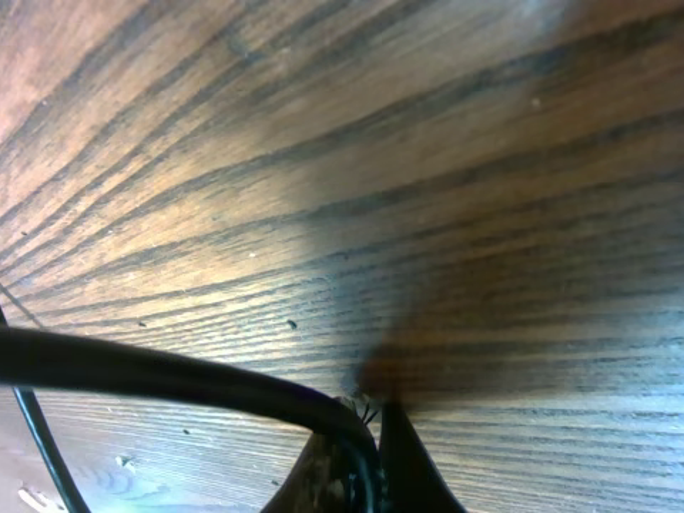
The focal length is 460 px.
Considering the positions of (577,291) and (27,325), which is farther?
(27,325)

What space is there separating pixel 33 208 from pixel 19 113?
0.030 m

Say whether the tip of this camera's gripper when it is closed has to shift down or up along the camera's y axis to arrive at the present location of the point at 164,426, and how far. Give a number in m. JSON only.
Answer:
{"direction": "down", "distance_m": 0.029}

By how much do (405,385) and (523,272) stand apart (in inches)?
1.54

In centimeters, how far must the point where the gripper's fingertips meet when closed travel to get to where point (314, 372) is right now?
1.7

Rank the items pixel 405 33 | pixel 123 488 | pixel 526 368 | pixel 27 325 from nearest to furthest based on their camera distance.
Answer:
pixel 405 33
pixel 526 368
pixel 27 325
pixel 123 488

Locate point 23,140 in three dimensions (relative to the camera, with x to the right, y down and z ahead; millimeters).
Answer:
(-60, -22, 93)

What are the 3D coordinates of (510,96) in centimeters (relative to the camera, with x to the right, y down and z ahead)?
(1.7, -1.6, 4.6)

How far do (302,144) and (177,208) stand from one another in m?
0.033

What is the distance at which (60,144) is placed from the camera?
3.44 inches

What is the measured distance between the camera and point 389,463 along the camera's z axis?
66mm

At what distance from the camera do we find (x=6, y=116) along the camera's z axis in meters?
0.090

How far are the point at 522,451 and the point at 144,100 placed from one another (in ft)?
0.291

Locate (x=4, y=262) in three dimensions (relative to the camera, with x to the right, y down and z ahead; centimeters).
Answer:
(-9.7, 0.2, 14.1)

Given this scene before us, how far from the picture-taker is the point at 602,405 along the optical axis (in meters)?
0.068

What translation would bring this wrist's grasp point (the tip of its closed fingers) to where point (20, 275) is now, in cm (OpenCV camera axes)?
(-10.1, -2.9, 4.8)

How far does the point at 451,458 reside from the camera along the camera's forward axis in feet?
0.325

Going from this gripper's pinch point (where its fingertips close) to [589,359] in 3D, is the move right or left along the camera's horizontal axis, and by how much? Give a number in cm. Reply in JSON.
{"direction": "right", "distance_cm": 2.8}

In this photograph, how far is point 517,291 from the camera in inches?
2.40

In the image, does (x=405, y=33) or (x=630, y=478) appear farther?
(x=630, y=478)

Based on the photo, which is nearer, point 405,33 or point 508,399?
point 405,33

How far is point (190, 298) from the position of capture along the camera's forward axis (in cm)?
10.4

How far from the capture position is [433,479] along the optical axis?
2.41 inches

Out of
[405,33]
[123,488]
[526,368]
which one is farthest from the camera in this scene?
[123,488]

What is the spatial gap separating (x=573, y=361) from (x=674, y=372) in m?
0.013

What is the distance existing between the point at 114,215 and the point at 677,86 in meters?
0.094

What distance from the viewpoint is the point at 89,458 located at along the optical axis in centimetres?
29.0
